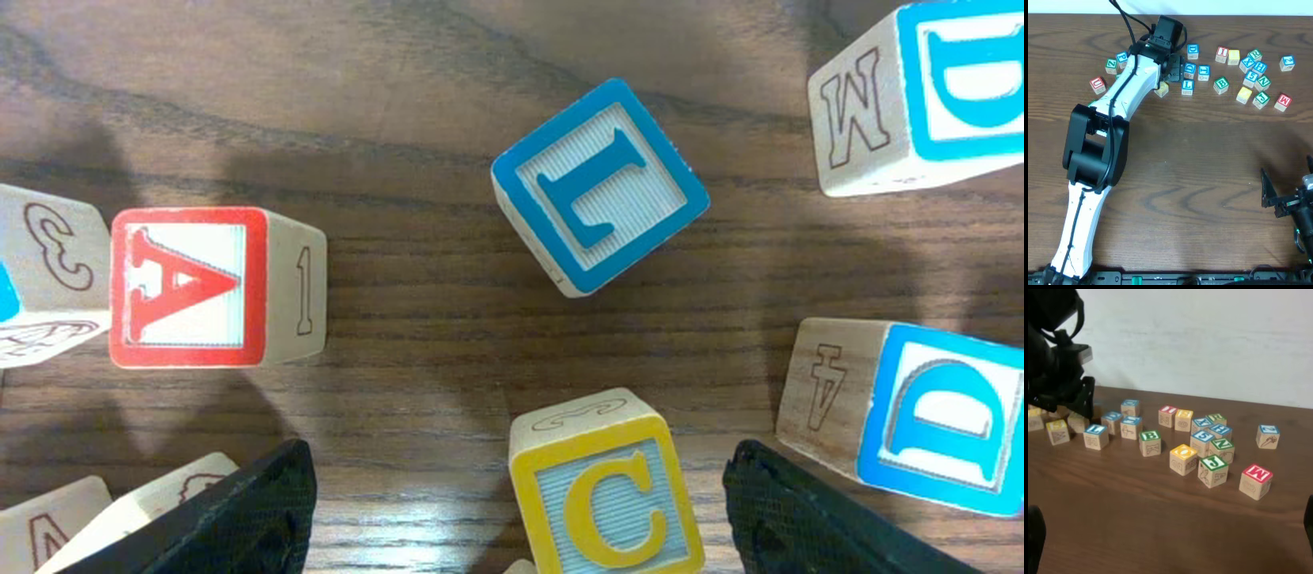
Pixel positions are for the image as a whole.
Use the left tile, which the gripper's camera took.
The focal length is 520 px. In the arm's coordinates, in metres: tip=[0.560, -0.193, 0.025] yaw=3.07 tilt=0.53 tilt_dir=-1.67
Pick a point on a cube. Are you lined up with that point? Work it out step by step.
Cube: at (195, 287)
Going straight down, the gripper lands at: (510, 471)
Gap right in the image: about -0.058 m
Gap up in the image: about 0.033 m
Image right, in the arm's axes = (cos(yaw), sin(yaw)) = (cos(3.07), sin(3.07)) = (-0.997, 0.072)
Image up, in the arm's axes = (-sin(yaw), cos(yaw)) = (-0.072, -0.997)
Move = gap right * image right + gap up * image up = -0.058 * (-0.997, 0.072) + 0.033 * (-0.072, -0.997) = (0.055, -0.037) m
Goal = tip + move = (0.560, -0.193) + (0.055, -0.037) = (0.615, -0.230) m
Distance to move = sqrt(0.055^2 + (-0.037)^2) = 0.066 m
Lined up (within 0.02 m)? 0.066 >= 0.02, so no
